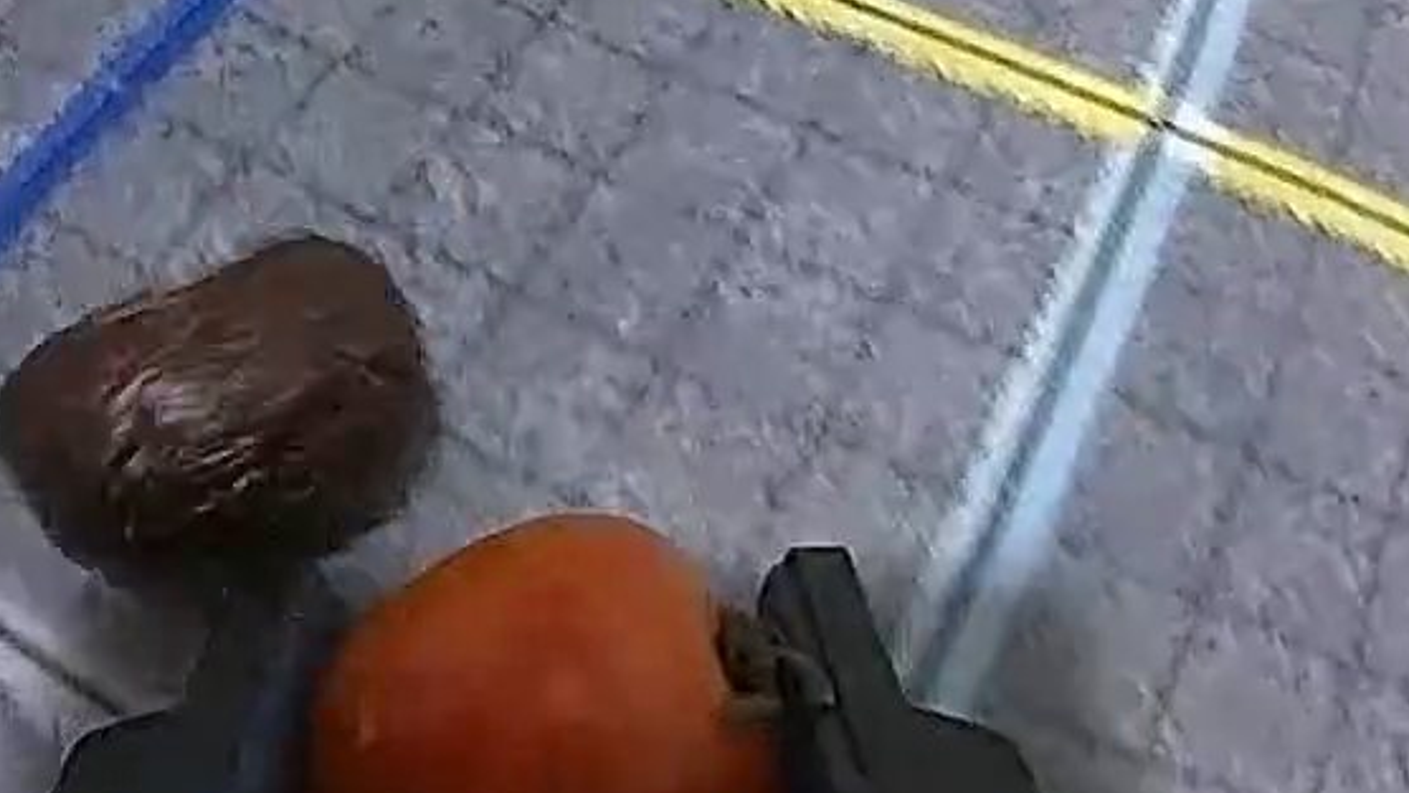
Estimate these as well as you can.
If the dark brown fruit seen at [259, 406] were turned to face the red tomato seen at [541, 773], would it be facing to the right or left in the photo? right
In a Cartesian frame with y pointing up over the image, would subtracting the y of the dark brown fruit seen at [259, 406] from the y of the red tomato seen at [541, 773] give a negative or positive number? negative
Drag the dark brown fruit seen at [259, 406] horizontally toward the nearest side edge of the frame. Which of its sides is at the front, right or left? left
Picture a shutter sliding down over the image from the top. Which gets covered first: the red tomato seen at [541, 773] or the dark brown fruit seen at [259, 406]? the dark brown fruit
